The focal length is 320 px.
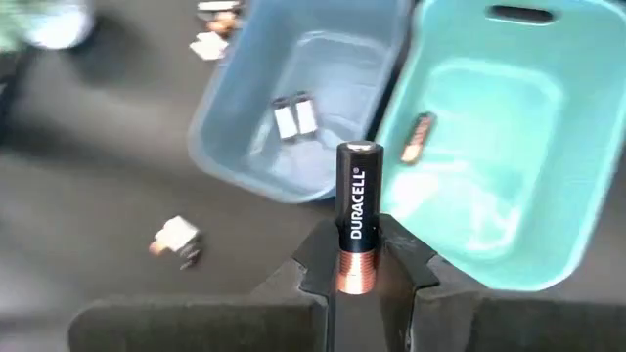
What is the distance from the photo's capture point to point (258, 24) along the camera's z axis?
0.30 metres

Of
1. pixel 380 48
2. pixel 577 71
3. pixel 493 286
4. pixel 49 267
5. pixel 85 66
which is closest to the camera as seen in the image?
pixel 493 286

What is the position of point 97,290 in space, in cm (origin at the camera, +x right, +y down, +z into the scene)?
(-26.5, 13.7, 38.4)

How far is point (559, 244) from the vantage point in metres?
0.20

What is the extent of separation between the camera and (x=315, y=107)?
34.1cm

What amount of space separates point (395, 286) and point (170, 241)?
1.081 ft

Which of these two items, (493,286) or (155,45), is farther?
(155,45)

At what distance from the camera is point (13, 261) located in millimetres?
441

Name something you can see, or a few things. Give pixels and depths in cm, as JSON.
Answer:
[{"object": "teal bin", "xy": [489, 167], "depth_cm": 27.3}, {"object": "blue bin", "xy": [293, 116], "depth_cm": 35.0}]

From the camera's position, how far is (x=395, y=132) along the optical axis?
0.27 meters

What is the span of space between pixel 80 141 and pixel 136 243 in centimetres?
19.3

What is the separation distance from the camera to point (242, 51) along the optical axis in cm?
29.5

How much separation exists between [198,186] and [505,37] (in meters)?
0.34

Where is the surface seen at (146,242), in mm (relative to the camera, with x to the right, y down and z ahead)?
(-201, 75, 376)

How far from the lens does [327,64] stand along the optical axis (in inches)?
13.65

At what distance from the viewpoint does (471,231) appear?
10.50 inches

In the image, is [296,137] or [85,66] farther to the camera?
[85,66]

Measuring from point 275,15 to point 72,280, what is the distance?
0.41m
